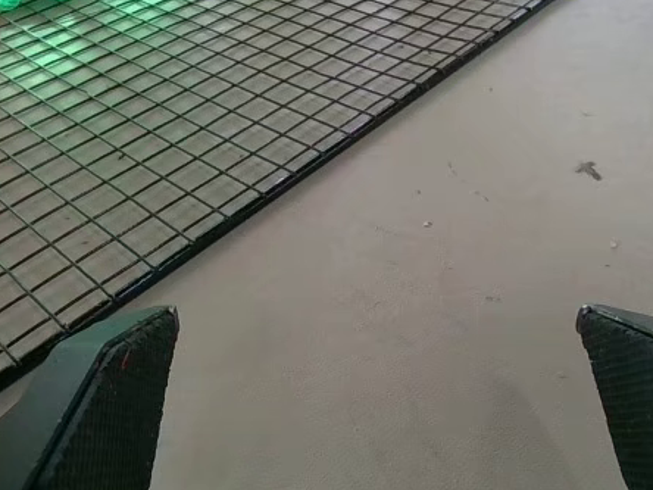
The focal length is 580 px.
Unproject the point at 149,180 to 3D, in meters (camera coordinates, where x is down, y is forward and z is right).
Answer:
(-0.020, 0.181, -0.054)

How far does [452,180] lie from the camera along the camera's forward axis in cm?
18.3

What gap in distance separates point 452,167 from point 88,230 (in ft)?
0.364

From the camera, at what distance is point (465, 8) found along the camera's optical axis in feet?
0.863

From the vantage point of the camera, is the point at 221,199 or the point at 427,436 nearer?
the point at 427,436

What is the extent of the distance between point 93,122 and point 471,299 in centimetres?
14.4

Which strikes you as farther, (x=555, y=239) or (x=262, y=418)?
(x=555, y=239)

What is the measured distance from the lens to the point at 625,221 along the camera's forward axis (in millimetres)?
166

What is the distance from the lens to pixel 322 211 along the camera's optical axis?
17.4cm

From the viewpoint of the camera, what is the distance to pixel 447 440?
0.394 feet

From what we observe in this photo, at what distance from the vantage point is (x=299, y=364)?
13.5 centimetres

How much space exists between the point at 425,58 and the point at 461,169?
0.221 feet

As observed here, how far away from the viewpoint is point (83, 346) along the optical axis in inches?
3.04

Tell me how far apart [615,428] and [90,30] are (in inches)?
10.13

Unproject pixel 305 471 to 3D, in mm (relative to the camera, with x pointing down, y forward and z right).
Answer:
(46, 117, -4)

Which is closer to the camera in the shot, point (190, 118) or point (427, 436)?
point (427, 436)

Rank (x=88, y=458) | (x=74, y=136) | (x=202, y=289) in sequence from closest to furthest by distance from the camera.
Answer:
(x=88, y=458) < (x=202, y=289) < (x=74, y=136)

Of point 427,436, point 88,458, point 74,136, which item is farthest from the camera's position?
point 74,136

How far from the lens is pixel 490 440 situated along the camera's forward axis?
0.119 meters

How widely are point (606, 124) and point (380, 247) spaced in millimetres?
99

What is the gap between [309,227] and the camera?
0.554 ft

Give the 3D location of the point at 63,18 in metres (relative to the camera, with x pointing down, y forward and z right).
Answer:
(-0.102, 0.268, -0.118)

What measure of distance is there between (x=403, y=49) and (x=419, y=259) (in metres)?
0.114
